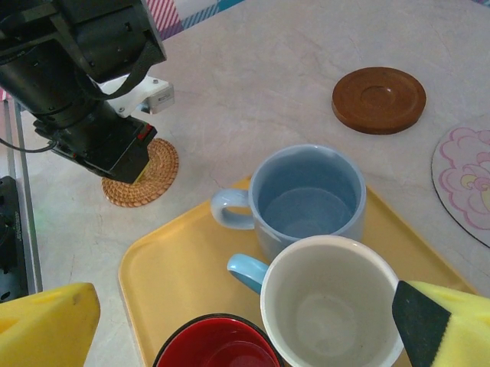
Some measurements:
Answer with one object name: which is farther from the gripper's fingertips, the yellow tray at pixel 181,263 or the red cup at pixel 219,345?
Options: the red cup | the yellow tray
Answer:
the yellow tray
Which sideways move, left or right, gets the gripper away from the blue cup at pixel 310,195?
Options: left | right
Answer:
left
i'm wondering: would 4.7 inches forward leave the fingertips short of the blue cup at pixel 310,195?
Options: No | Yes
Answer:
Yes
Moving the light blue handle at pixel 249,271 so it sits at the blue cup at pixel 310,195: farther from the camera, or closer to the camera?
Options: closer | farther
Answer:
farther
